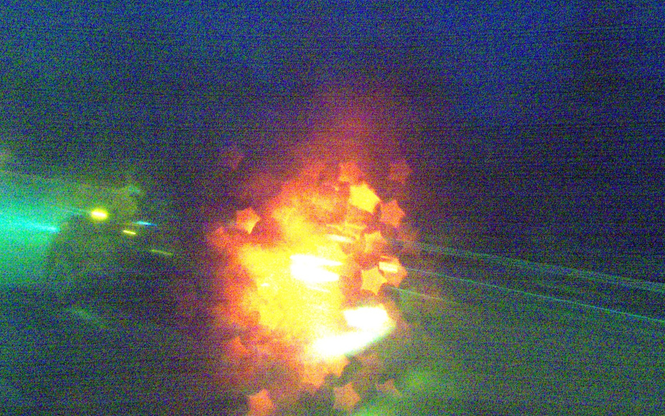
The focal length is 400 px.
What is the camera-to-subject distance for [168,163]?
4672cm

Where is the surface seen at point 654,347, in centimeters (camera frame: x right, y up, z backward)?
(545, -227, -685)

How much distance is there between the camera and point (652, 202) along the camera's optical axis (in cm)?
2993

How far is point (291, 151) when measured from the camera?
45447mm

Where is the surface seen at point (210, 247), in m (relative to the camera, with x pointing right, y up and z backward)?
(-1.03, -0.31, -3.36)

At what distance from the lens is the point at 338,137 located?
44840 millimetres

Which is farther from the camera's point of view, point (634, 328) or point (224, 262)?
point (634, 328)

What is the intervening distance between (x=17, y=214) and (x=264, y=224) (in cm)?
1343

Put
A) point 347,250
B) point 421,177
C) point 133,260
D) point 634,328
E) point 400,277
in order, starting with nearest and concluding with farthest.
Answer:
1. point 400,277
2. point 347,250
3. point 133,260
4. point 634,328
5. point 421,177

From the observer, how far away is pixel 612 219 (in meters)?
26.1

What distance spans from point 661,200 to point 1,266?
3742 cm

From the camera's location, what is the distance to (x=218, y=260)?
3.32 m

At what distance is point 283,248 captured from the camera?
3.31 metres

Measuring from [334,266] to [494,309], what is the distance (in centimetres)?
669

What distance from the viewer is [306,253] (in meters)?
2.99

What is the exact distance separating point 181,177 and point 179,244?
48054mm

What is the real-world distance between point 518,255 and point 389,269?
14.8 m

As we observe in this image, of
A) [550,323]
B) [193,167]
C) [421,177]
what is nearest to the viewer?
[550,323]

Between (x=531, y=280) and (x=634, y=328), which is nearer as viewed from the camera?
(x=634, y=328)

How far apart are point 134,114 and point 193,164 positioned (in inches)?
411

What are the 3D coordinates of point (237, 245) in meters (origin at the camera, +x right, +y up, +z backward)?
(-0.79, -0.30, -3.37)

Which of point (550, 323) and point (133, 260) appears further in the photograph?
point (550, 323)

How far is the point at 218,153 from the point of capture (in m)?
43.9
